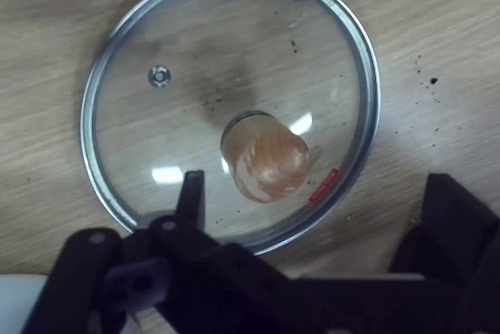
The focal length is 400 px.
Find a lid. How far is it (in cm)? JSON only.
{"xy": [243, 42], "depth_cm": 21.1}
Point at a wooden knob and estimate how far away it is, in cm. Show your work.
Position in the image: (265, 150)
Edge pixels: (230, 172), (303, 140)
Span in pixels = √((303 - 230)² + (172 - 140)²) = 80 px
Actual span ≈ 3.6 cm
Depth = focal length · actual span / span in pixels = 400 · 3.6 / 80 = 18.0 cm
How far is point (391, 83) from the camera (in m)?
0.248
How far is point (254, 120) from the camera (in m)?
0.199
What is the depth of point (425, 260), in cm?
29.9
